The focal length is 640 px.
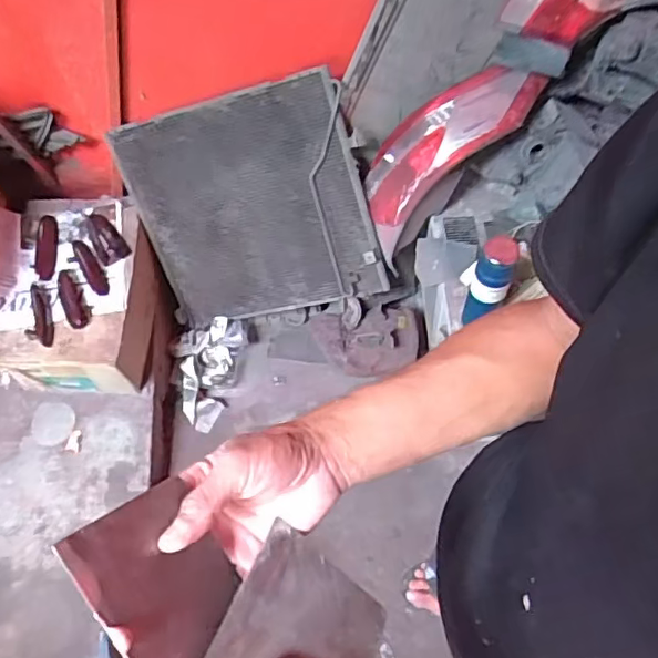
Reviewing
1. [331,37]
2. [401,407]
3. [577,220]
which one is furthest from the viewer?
[331,37]

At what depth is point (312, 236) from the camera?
1379 millimetres

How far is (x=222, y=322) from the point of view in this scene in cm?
156.0

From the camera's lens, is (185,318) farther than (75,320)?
Yes

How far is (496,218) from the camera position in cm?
123.1

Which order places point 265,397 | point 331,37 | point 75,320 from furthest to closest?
point 265,397, point 75,320, point 331,37

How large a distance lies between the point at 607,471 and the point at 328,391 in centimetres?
123.2

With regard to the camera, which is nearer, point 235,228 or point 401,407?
point 401,407

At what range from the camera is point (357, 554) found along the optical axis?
132.9 centimetres

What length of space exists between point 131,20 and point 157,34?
6.2cm

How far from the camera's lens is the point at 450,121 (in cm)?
107.4

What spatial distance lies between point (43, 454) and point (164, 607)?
1197 millimetres

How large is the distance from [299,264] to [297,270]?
0.066ft

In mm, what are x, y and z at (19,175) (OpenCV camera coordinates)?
(-719, -356, 1483)

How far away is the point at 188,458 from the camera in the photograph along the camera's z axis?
1.496 metres

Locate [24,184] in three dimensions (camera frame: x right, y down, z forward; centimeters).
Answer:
(-71.9, -34.2, 151.1)

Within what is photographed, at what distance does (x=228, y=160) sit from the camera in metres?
1.326

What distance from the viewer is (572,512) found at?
1.177 ft

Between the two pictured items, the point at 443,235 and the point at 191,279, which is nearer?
the point at 443,235

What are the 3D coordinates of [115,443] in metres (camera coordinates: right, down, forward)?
(-0.485, 0.261, 1.451)

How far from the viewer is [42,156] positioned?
1463mm

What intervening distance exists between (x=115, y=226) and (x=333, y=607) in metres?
1.228

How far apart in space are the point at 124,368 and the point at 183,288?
23.5 centimetres
